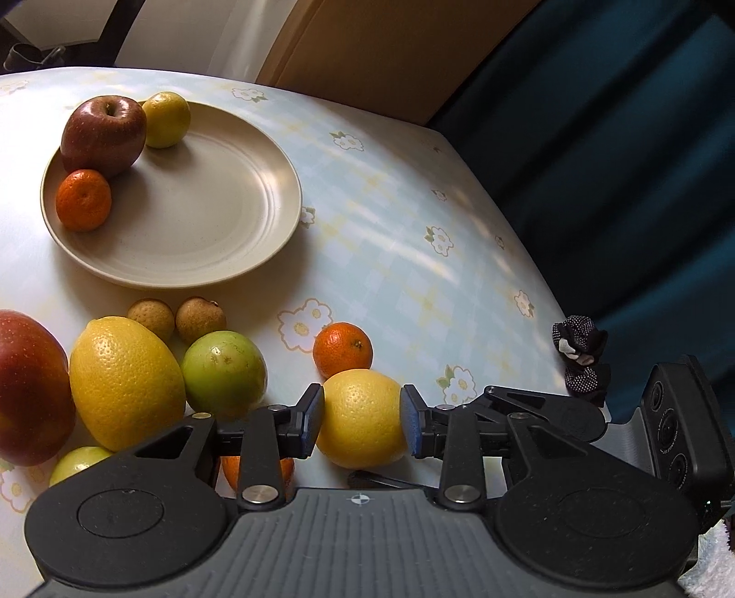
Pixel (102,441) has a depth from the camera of 104 mm.
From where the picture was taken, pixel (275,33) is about 397 mm away.
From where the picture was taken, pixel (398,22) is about 356 mm away.
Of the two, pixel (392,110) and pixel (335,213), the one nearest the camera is pixel (335,213).
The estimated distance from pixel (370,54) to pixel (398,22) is 69 mm.
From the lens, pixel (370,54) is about 401 mm away.
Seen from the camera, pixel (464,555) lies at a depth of 44 mm.
